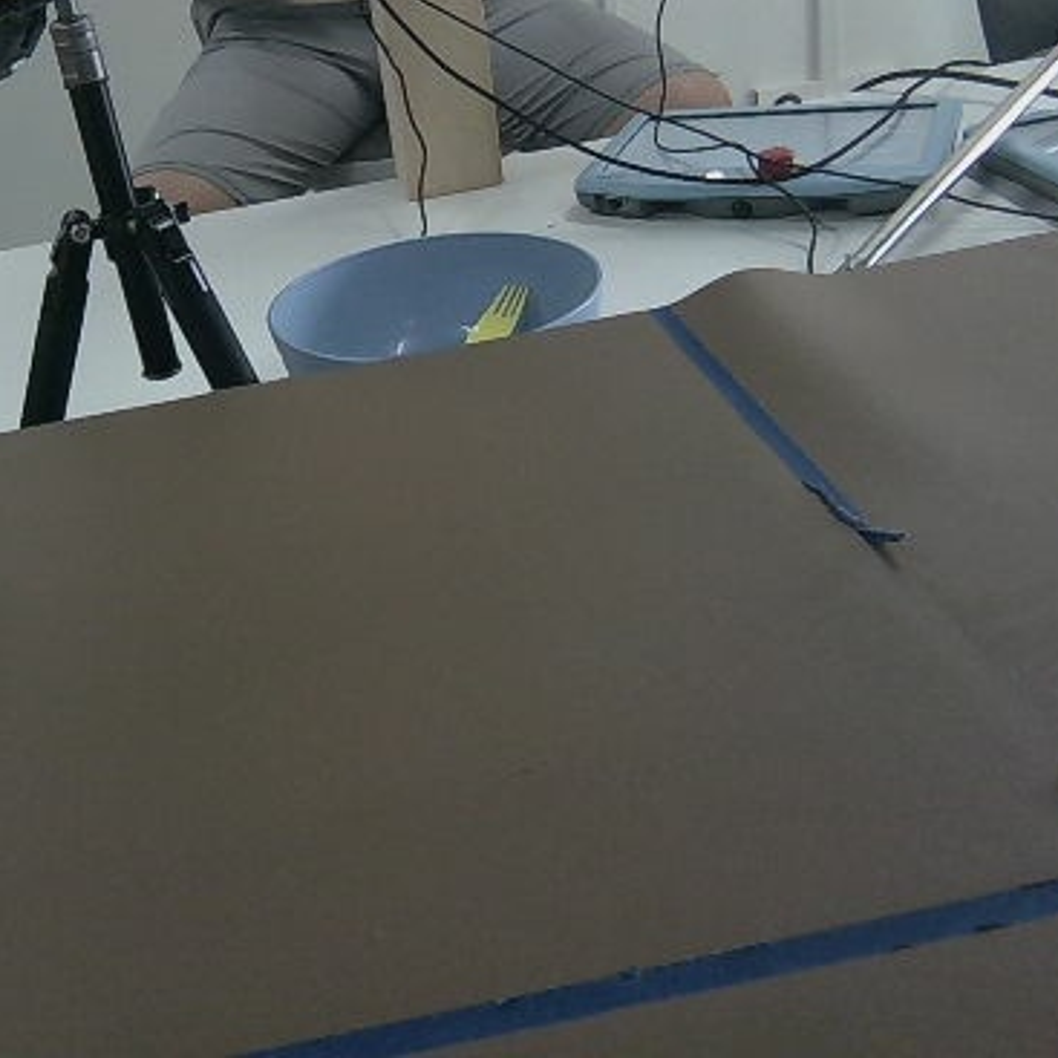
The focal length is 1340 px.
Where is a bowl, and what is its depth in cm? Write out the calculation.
Pixel: (393, 301)
Endpoints: (268, 323), (597, 265)
Apparent size = √((597 − 268)² + (323 − 265)²) = 334 px
Actual size ≈ 19.6 cm
Depth = focal length × actual size / apparent size = 1340 × 19.6 / 334 = 78.6 cm
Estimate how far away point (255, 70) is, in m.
1.513
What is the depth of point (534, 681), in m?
0.433
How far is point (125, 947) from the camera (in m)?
0.360
